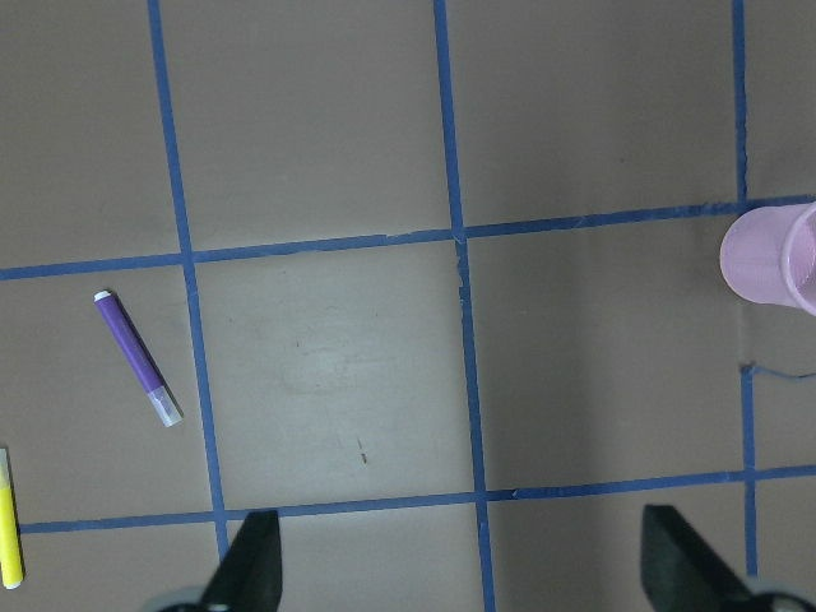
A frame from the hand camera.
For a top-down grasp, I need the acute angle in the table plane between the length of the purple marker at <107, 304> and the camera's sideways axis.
Roughly 64°
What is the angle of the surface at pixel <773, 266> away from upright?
Roughly 3°
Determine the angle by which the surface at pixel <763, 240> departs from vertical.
Roughly 1°
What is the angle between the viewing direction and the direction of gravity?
Roughly 7°
